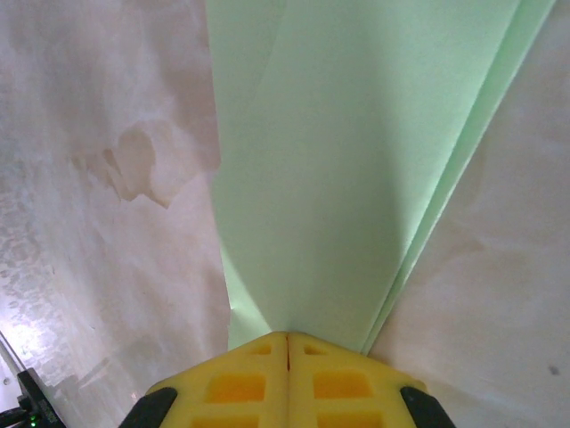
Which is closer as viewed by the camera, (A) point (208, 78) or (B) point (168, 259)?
(A) point (208, 78)

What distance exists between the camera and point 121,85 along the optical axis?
119 mm

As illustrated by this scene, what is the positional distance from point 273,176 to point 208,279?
0.154 feet

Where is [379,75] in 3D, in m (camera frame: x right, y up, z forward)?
(0.017, 0.025, 0.061)

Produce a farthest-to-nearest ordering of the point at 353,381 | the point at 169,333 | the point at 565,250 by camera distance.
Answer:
the point at 169,333, the point at 353,381, the point at 565,250

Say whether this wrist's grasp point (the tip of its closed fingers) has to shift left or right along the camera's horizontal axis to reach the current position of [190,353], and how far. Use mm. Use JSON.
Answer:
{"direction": "left", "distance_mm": 37}

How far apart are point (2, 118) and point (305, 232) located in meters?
0.25

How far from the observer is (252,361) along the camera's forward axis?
0.07 m

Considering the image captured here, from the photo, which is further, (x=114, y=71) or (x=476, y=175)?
(x=114, y=71)

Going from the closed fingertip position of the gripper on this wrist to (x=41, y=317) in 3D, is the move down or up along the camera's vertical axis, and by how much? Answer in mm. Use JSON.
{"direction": "down", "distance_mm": 51}

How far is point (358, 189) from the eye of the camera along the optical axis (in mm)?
70

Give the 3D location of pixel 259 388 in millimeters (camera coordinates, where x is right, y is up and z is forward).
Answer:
(-5, -34, 70)

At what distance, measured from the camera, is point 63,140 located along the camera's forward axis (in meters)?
0.17

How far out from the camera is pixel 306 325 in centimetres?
9.3

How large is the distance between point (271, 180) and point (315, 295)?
31 mm

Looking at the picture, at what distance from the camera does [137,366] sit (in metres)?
0.17

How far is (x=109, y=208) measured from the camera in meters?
0.15

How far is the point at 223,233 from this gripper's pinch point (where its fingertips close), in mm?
37

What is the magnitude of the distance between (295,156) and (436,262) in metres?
0.04

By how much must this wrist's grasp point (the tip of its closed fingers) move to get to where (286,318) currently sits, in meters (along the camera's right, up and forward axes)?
(0.000, 0.007, 0.004)

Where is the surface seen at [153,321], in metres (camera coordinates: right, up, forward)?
(-0.056, -0.044, 0.149)

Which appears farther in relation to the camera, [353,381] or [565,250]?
[353,381]

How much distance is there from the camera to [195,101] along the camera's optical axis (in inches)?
3.75

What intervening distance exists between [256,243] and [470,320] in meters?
0.05

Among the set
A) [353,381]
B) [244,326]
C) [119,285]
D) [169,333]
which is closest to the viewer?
[353,381]

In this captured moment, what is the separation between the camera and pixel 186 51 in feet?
0.30

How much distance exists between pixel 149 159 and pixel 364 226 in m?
0.08
